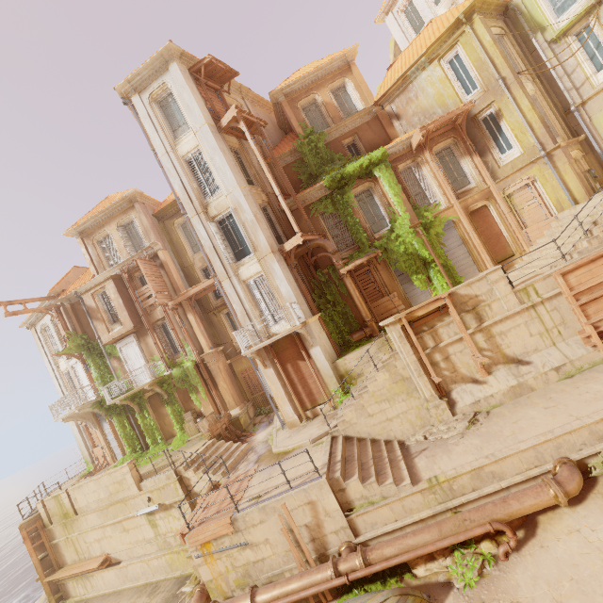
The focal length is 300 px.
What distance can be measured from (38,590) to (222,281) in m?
40.0

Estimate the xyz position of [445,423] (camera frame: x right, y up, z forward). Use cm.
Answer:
(540, -459, 1134)

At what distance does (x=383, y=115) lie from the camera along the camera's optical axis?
64.1 ft

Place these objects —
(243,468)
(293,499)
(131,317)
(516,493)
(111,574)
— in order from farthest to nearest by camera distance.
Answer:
(131,317) → (111,574) → (243,468) → (293,499) → (516,493)

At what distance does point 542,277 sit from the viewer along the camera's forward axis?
11.3m

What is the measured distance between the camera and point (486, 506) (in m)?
8.24

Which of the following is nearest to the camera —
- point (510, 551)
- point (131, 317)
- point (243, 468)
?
point (510, 551)

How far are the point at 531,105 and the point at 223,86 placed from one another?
16.8 m

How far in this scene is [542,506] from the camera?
25.7 feet

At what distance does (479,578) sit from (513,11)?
25.6m

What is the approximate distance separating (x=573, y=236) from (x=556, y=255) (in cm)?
99

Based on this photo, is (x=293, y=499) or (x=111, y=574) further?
(x=111, y=574)

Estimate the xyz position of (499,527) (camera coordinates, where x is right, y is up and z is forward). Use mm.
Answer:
(5098, -5800, 7750)

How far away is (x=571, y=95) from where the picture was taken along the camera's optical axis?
1595 centimetres

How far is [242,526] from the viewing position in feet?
32.4

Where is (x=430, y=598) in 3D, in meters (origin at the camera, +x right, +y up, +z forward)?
(3.30, -7.62, 7.73)

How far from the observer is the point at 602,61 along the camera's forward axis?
15172 millimetres

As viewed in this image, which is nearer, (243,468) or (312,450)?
(312,450)

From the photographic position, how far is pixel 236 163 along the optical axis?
16516mm

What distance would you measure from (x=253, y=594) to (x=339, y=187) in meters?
17.9

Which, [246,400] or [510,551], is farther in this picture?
[246,400]

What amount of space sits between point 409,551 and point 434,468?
2.40 m

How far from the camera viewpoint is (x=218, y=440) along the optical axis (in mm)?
17438
